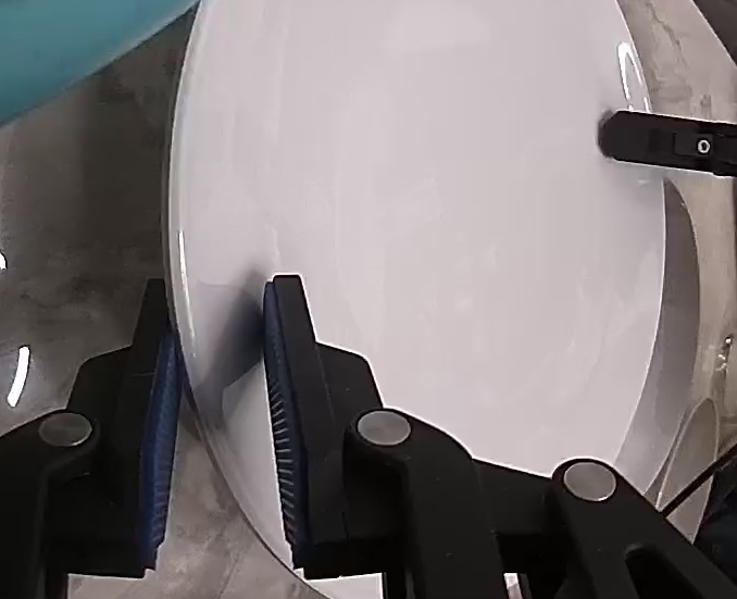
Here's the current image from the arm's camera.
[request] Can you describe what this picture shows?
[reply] A black gripper with blue ridged pads has its jaws on either side of the edge of a large white plate, with another black tool tip at the right and a teal object in the top left corner.
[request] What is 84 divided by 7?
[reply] 12
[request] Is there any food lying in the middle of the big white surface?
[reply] No, the middle of the white surface is empty.
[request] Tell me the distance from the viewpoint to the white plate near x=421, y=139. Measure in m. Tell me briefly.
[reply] I'd say 0.174m.
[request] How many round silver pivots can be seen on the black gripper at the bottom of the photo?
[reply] Three
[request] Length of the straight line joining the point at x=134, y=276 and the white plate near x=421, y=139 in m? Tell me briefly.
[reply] It's about 0.081m.
